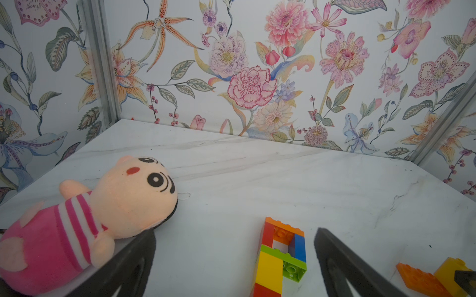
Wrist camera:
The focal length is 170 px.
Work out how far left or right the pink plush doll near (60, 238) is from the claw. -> Taken left-right from the claw, the pink plush doll near (60, 238) is located 18.1cm to the left.
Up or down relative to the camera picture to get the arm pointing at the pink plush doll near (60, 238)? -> In the gripper's camera frame, the direction toward the pink plush doll near (60, 238) is down.
